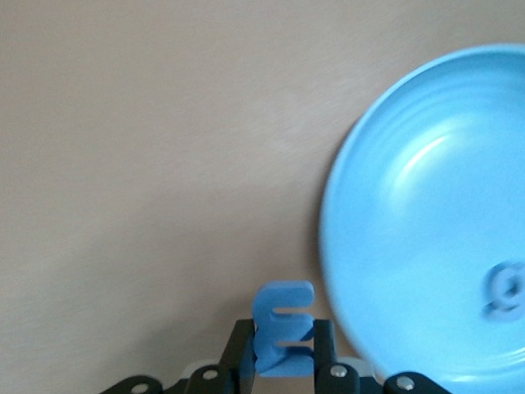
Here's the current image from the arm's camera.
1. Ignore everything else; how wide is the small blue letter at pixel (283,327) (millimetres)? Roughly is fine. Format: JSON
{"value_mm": 22}
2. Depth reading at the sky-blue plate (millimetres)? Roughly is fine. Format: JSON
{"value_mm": 221}
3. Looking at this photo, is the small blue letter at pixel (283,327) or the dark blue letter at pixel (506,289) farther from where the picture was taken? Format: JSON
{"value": "dark blue letter"}
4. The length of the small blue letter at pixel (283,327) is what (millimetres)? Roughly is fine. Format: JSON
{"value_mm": 36}
